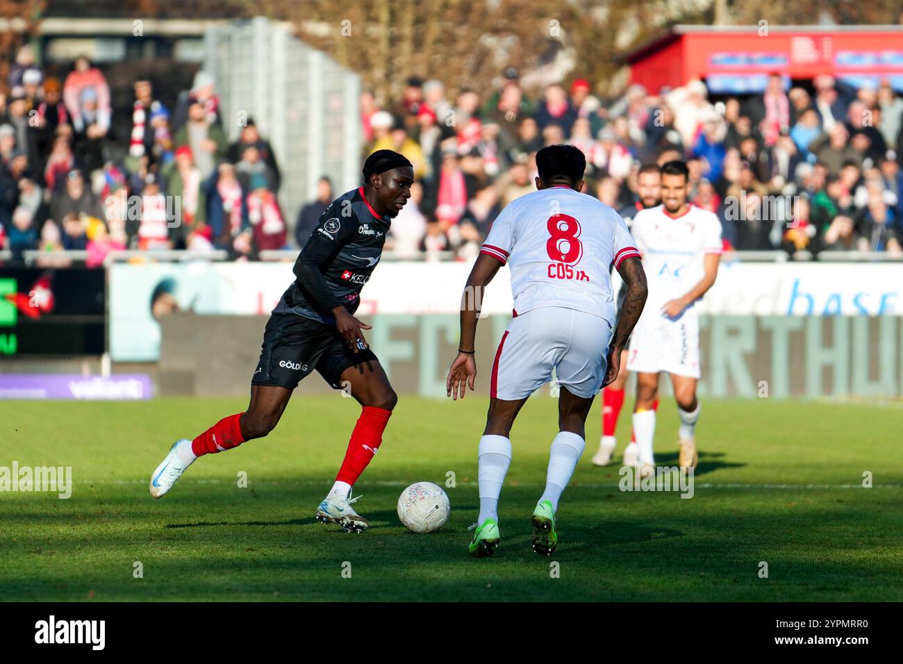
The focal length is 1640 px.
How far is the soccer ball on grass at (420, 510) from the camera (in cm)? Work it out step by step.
Edges: (396, 507), (450, 507)
Actual size ≈ 28.9 cm
Size in pixels = 450 - 396 = 54 px
Distance from the camera = focal length * actual size / size in pixels = 1640 * 28.9 / 54 = 877.7 cm
